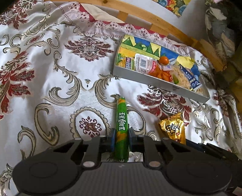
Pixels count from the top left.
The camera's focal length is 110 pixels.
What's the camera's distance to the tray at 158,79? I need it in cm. about 28.1 cm
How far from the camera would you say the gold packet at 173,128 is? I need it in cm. about 19.0 cm
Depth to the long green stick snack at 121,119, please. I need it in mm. about 166 mm
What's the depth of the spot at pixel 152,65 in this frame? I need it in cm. about 25.4 cm
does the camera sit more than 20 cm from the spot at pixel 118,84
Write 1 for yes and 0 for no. 1
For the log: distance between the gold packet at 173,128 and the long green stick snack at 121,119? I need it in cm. about 10.3 cm
